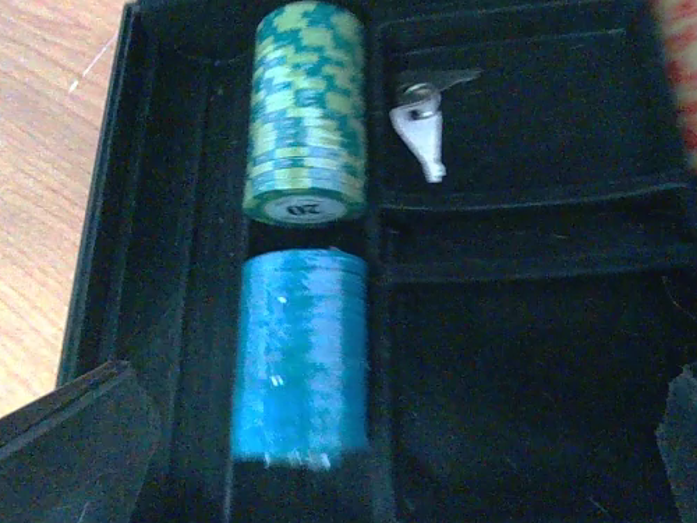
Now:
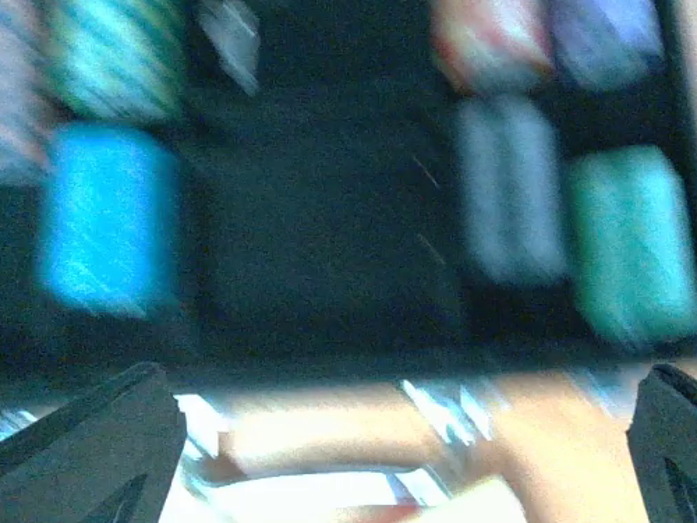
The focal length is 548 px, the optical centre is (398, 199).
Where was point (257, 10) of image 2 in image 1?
[443, 99]
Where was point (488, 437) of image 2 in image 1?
out of view
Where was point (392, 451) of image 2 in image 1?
out of view
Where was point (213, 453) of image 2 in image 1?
out of view
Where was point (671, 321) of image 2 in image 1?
out of view
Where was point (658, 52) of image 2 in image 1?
out of view
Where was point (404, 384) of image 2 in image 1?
out of view
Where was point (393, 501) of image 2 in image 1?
out of view
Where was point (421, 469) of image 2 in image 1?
out of view
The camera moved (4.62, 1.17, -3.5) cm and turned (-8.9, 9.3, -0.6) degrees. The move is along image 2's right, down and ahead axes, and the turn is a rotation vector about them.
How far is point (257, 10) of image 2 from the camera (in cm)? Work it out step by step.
Match in image 1: (443, 99)
Lens distortion: small
With the camera's turn undone = (443, 99) rotated by (8.9, -9.3, 0.6) degrees = (355, 8)
Disparity in x = 355 − 257 = 98 px
Pixels from centre = 355 − 398 = -43 px
Depth = (focal length × move right − pixels from centre × move ahead) ÷ disparity = (548 × 4.62 − (-43) × (-3.5)) ÷ 98 = (2531.76 − 150.5) ÷ 98 = 2381.26 ÷ 98 = 24.3 cm
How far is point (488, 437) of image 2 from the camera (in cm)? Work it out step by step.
Match in image 1: out of view, so can't triangulate
Estimated depth ≈ 21.2 cm
